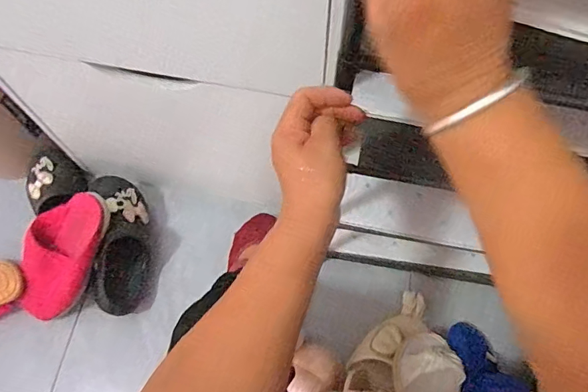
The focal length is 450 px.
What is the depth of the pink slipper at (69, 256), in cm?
79.4
